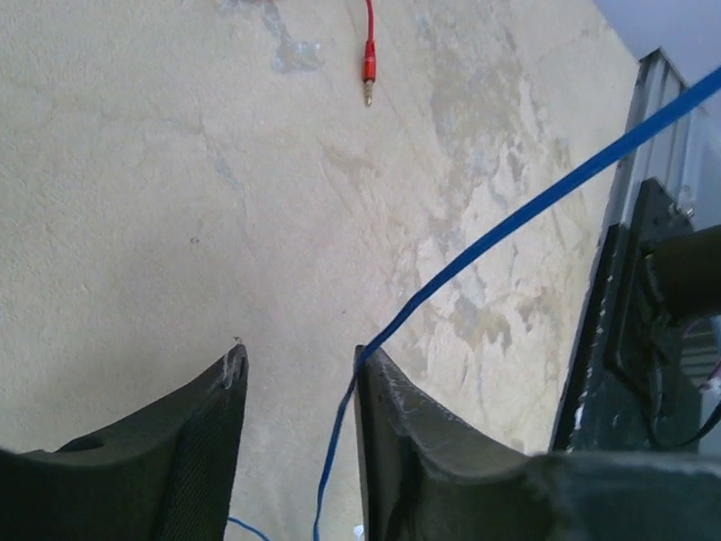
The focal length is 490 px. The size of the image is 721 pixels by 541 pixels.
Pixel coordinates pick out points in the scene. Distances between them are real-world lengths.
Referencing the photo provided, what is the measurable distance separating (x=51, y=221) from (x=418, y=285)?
0.557ft

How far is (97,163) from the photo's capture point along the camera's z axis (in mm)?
180

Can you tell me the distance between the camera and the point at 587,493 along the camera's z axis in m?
0.032

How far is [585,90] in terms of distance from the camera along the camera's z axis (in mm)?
429

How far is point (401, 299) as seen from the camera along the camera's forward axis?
9.79 inches

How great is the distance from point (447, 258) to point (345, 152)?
0.082m

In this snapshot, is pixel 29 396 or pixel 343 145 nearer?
pixel 29 396

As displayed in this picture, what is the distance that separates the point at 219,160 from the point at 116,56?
0.058m

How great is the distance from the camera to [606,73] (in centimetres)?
46.5

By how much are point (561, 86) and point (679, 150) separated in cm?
17.8

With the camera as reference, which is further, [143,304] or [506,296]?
[506,296]

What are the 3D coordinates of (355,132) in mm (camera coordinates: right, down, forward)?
(-3, -74, 261)

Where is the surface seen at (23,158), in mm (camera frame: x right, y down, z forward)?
(-120, -40, 166)

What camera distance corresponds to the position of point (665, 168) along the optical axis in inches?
18.25

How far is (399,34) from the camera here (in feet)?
0.998

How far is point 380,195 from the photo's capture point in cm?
25.9

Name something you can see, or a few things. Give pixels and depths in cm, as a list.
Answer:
- metal rail [604,295]: 35.0 cm

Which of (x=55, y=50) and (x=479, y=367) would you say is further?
(x=479, y=367)
